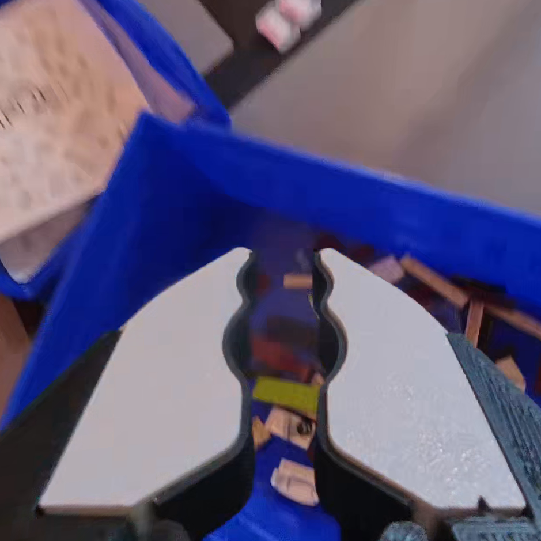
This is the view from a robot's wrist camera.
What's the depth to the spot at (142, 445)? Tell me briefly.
Relative to the camera, the spot at (142, 445) sits at a depth of 7.1 centimeters.
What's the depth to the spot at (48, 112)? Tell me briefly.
Relative to the camera, the spot at (48, 112) sits at a depth of 37.4 centimeters.
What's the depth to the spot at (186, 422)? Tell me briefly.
Relative to the camera, the spot at (186, 422) sits at a depth of 7.5 centimeters.
